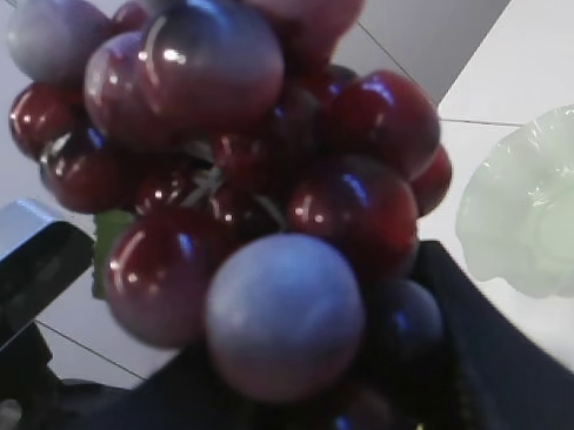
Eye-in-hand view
Q: the grape @ 284,301, width
Answer in mm.
A: Somewhere near 18 mm.
Q: How far does the camera sit from the grape @ 284,301? Answer in mm.
A: 65 mm.
